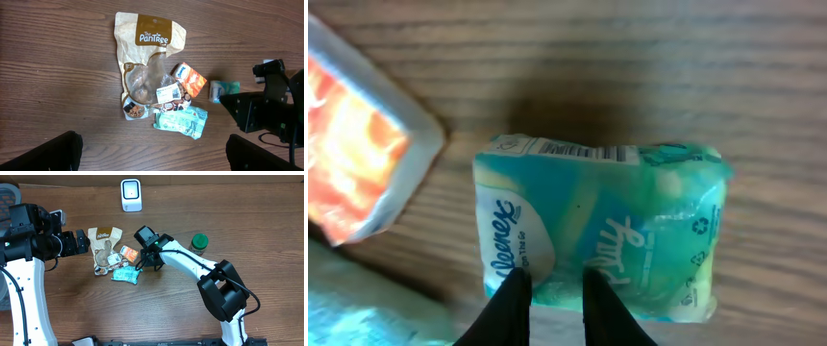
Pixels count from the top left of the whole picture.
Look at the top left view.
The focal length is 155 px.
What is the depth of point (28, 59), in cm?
29.6
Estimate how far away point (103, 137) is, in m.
0.33
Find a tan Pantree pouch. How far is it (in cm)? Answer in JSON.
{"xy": [147, 61], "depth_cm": 31.2}
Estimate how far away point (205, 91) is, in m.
0.39
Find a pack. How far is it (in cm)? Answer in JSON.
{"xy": [224, 90], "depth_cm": 36.2}
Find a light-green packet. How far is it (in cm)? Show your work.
Location: (181, 120)
Endpoints: (159, 112), (204, 125)
Size in the image = sqrt((204 - 159)^2 + (125 - 112)^2) = 47 px
True size ≈ 10.6 cm
Distance from the camera = focal length * true size / size in the image = 155 * 10.6 / 47 = 35.0 cm
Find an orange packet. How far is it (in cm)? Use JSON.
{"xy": [190, 79], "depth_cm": 34.9}
